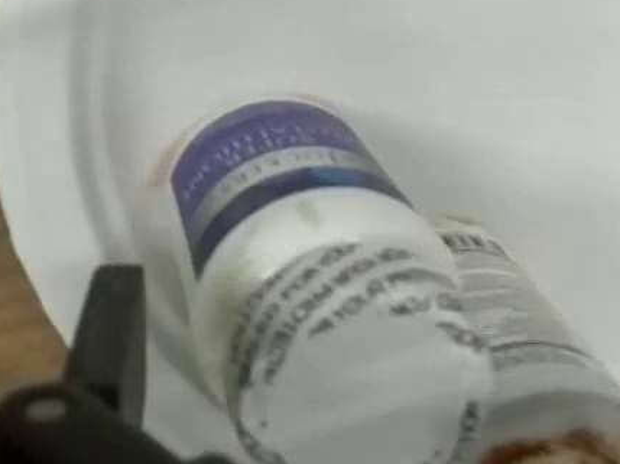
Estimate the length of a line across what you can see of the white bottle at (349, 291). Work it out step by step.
Physical span ≈ 4.0 cm
Edges: (195, 351), (449, 253)
Span in pixels = √((449 - 195)² + (351 - 253)²) = 272 px
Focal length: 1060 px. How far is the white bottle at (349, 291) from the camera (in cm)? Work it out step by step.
Distance from the camera = focal length × physical span / span in pixels = 1060 × 4.0 / 272 = 15.6 cm
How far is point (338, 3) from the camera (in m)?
0.220
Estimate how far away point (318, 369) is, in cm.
14.2
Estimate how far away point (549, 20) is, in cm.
22.6
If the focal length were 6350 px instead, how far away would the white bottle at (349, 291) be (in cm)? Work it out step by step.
Distance from the camera = focal length × physical span / span in pixels = 6350 × 4.0 / 272 = 93.4 cm
